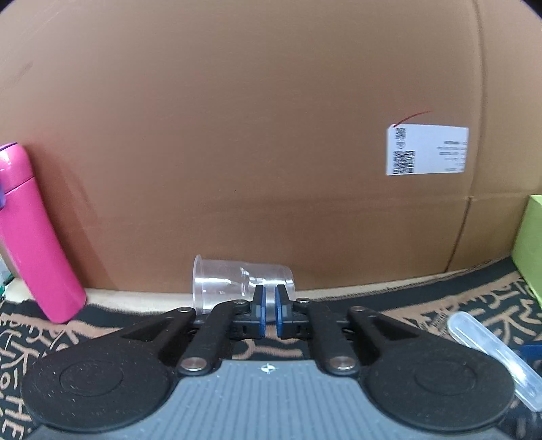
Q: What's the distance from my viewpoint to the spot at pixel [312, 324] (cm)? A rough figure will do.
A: About 8 centimetres.
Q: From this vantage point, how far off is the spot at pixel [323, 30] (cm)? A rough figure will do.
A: The spot at pixel [323, 30] sits about 12 centimetres away.
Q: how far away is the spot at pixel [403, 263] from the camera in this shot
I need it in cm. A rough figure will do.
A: 22 centimetres or so.
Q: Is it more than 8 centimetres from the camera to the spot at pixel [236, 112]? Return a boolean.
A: true
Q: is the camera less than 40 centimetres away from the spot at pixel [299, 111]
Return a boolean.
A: true
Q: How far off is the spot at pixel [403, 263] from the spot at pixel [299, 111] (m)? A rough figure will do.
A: approx 0.17 metres
